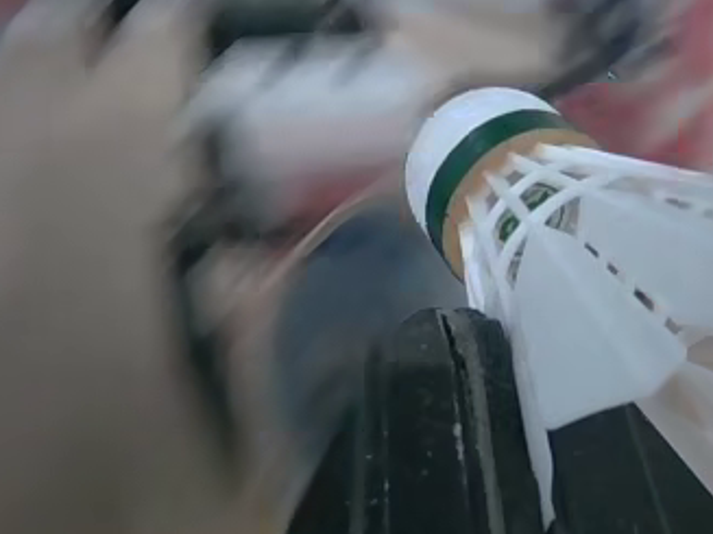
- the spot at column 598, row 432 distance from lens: 6.5 centimetres
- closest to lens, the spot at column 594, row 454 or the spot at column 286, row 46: the spot at column 594, row 454
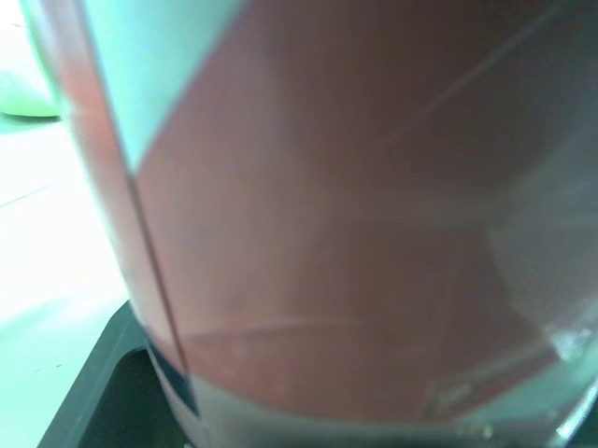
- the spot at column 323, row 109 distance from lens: 6.2 centimetres
